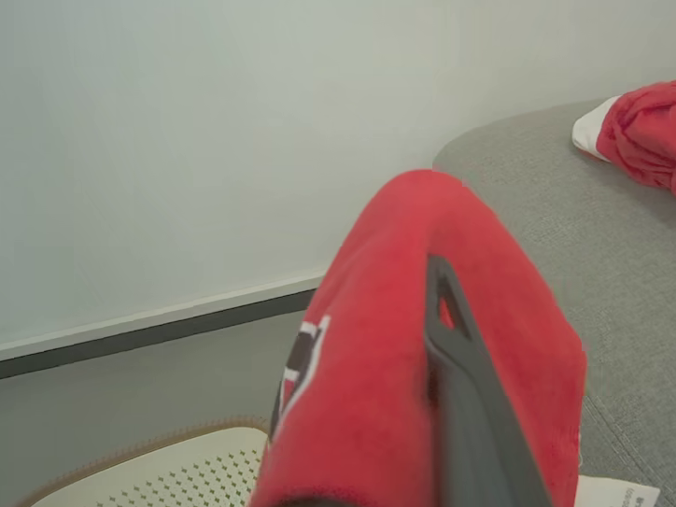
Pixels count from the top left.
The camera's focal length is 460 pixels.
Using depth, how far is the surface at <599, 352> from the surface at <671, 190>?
~13.4 cm

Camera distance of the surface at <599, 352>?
~26.5 cm

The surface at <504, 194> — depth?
~40.8 cm

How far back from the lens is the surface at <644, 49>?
~59.3 cm

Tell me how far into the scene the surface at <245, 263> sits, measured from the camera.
~77.0 cm

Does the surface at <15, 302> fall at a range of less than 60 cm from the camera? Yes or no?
no

